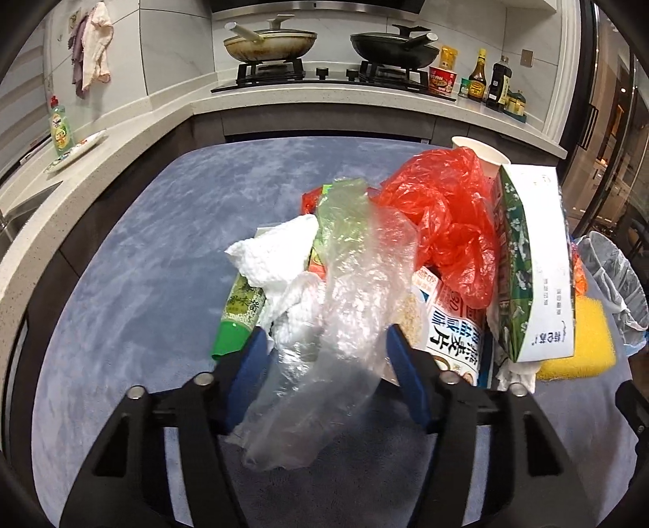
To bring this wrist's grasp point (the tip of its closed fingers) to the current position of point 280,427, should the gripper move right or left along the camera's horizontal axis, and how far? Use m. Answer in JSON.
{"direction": "left", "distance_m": 0.021}

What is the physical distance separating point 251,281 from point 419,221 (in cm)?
11.5

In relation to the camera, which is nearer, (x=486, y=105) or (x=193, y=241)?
(x=193, y=241)

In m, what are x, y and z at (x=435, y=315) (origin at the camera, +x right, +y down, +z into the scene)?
(0.075, 0.035, 0.157)

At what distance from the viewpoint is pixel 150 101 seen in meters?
0.450

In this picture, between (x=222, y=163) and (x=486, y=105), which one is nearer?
(x=222, y=163)

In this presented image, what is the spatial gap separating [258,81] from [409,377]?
2.898ft

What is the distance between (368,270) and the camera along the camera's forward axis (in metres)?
0.133

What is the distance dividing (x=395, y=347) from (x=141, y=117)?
2.514 ft

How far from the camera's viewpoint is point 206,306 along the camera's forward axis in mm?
179

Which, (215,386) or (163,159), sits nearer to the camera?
(215,386)

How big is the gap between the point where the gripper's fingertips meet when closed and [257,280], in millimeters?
55

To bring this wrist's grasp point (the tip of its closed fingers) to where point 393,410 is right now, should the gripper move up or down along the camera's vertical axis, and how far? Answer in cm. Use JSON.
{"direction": "down", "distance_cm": 5.4}

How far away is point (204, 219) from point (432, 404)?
0.887 feet

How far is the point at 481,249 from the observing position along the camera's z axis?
0.140 metres

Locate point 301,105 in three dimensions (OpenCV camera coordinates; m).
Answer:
(-0.060, -0.403, 0.543)

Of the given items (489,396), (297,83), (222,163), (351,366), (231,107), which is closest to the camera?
(489,396)

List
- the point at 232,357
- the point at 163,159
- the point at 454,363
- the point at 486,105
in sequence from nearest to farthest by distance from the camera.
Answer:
1. the point at 232,357
2. the point at 454,363
3. the point at 163,159
4. the point at 486,105

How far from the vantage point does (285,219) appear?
0.250 metres

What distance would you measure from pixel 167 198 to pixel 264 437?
325mm

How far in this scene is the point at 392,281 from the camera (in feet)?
0.425

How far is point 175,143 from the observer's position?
0.470 m

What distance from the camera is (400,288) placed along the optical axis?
0.130 m

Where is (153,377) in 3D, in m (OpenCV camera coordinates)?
(-0.124, 0.081, 0.135)

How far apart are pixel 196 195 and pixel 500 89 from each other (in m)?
1.112

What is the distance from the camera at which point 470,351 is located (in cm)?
13.8

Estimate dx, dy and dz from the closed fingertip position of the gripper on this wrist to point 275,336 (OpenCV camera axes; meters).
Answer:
(-0.030, 0.009, 0.016)
